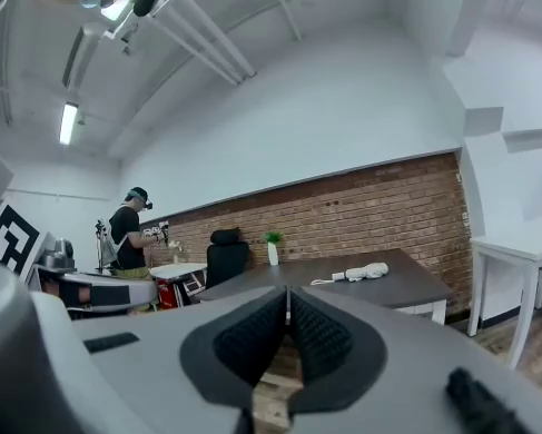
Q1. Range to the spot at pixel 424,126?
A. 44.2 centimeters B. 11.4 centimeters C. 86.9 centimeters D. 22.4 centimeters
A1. C

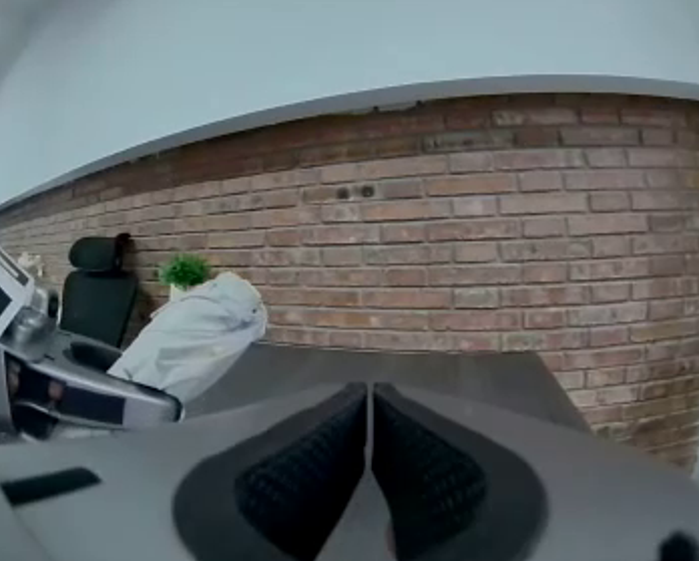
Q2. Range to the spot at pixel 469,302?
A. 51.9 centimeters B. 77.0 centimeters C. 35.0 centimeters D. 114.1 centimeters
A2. B

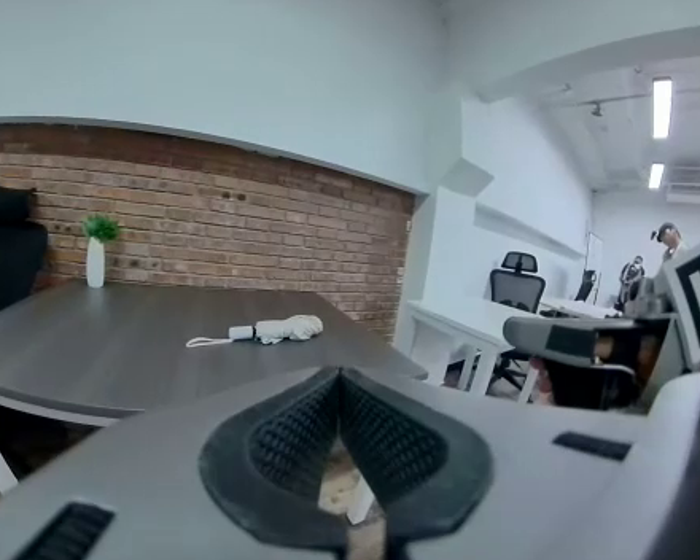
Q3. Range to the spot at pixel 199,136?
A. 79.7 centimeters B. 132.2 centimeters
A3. A

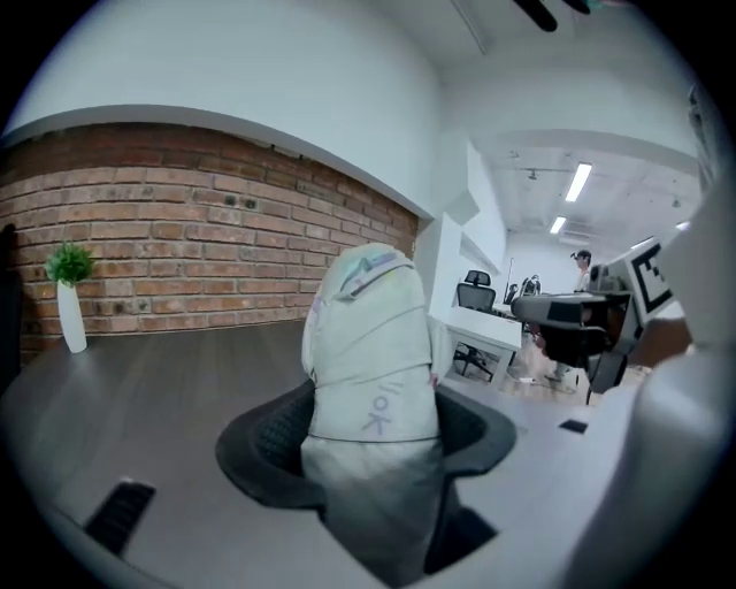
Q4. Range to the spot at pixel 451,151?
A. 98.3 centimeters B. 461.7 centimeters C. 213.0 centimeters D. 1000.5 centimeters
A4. A

